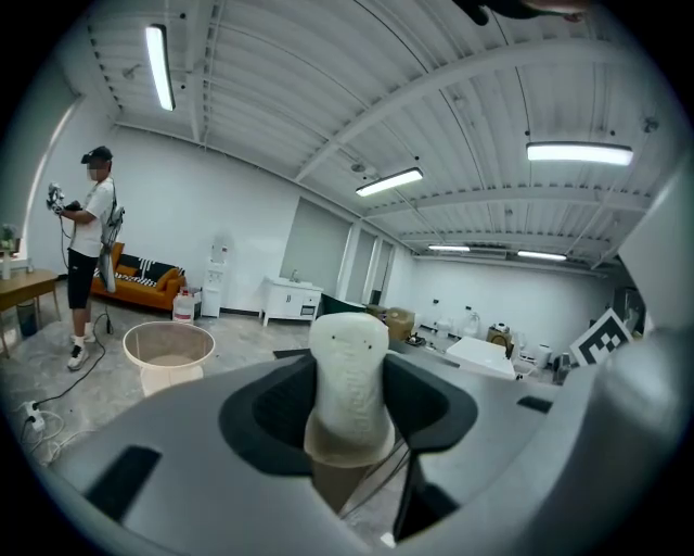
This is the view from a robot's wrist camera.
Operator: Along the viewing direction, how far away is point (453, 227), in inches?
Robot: 133.1 inches.
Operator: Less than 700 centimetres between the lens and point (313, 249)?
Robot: Yep.
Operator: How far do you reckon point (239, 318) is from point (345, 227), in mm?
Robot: 2972 millimetres.
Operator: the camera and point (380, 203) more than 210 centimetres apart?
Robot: Yep.
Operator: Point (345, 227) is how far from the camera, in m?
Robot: 3.848 metres.
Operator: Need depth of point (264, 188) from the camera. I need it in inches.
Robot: 98.5 inches.
